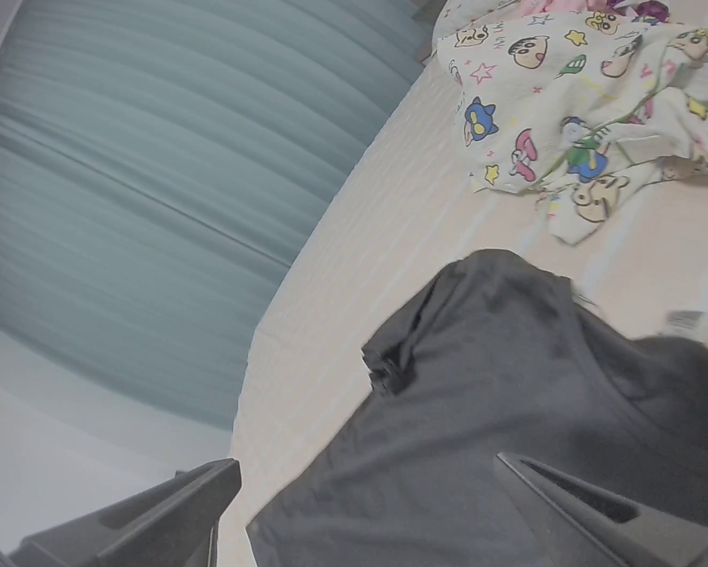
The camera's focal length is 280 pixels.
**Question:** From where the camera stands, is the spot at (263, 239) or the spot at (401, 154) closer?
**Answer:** spot at (401, 154)

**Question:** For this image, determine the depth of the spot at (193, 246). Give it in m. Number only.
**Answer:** 1.48

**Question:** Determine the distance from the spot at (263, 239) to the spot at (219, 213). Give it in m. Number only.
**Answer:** 0.28

